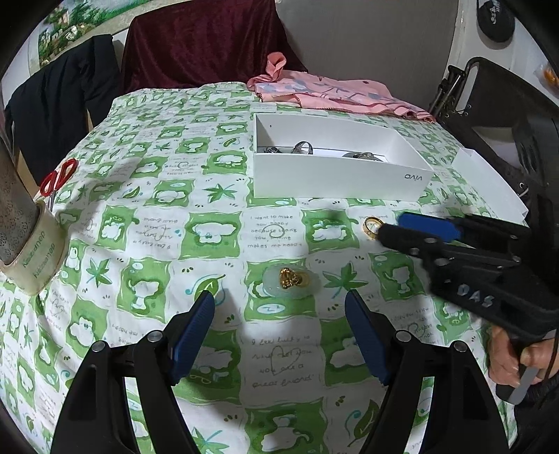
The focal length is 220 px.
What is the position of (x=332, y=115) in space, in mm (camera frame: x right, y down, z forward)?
(95, -224, 341)

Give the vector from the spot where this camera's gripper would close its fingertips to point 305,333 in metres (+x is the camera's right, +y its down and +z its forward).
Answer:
(0.015, 0.022, -0.012)

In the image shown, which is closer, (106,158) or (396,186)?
(396,186)

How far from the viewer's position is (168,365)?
6.1 cm

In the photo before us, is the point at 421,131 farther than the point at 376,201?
Yes

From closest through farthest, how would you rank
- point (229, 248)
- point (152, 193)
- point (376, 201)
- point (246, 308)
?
1. point (246, 308)
2. point (229, 248)
3. point (152, 193)
4. point (376, 201)

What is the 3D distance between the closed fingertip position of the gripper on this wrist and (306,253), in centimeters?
3.8

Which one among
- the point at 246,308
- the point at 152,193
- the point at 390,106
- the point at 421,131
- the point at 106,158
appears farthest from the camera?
the point at 390,106

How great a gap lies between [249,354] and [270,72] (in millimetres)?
588

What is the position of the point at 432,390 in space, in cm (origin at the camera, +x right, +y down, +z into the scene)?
(10.1, 10.2, 8.8)

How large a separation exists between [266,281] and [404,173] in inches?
6.35

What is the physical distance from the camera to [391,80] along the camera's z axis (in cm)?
61.2

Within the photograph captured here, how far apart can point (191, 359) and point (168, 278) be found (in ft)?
0.237

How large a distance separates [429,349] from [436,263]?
45 millimetres

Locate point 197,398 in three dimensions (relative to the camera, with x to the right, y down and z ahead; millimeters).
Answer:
(-45, 87, 86)

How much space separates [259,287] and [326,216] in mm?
85

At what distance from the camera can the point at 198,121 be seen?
0.289m

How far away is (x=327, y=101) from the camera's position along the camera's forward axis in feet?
1.141

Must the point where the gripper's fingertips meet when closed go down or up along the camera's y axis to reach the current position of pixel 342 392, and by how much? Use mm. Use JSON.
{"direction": "down", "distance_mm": 52}

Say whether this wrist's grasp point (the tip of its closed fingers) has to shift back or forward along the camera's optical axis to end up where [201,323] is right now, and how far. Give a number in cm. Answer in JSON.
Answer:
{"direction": "back", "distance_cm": 3.8}

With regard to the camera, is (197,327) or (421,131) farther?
(421,131)

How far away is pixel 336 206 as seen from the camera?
0.189 metres

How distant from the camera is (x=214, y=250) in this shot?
14.8 cm

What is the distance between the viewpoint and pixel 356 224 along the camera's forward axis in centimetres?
17.7

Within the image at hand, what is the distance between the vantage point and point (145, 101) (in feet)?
1.282

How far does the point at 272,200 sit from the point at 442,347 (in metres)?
0.166

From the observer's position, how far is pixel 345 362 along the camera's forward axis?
0.350 feet
